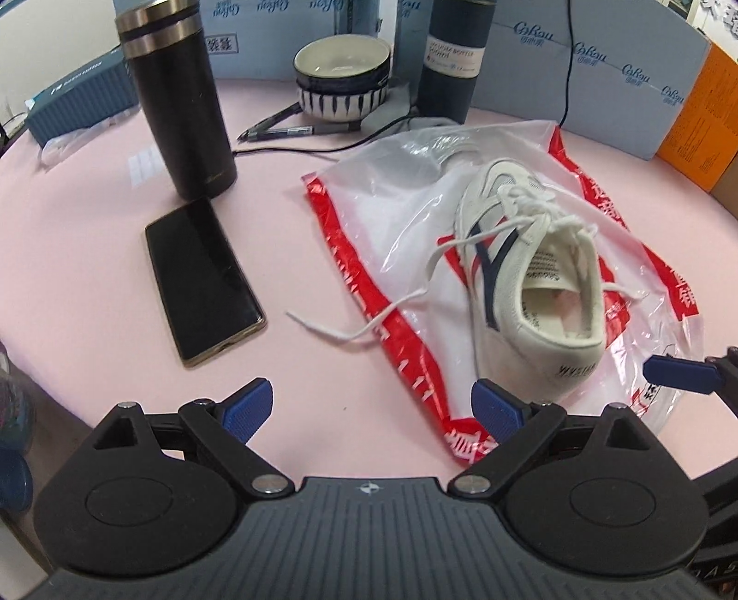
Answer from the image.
Identify the one closer to the camera: the spot at pixel <380, 100> or the spot at pixel <151, 363>.
Answer:
The spot at pixel <151, 363>.
Could you estimate how far the spot at pixel <107, 438> is from the camera? No need to be exact.
Answer:
71 mm.
The spot at pixel <311, 156> is less than 600 mm from camera, true? Answer yes or no.
Answer:
Yes.
Is the spot at pixel <433, 107> further away from the camera than the spot at pixel <88, 366>? Answer yes or no.
Answer:
Yes.
Camera-to-spot at pixel <644, 359> range? No need to be exact.
Answer:
239 mm.
How far is the spot at pixel <433, 107> away from the spot at pixel <644, 359>? No need to be exact.
Answer:
361 mm.
How far from the spot at pixel <311, 156> is the spot at pixel <107, 438>? No need to be exact.
Answer:
345 mm.
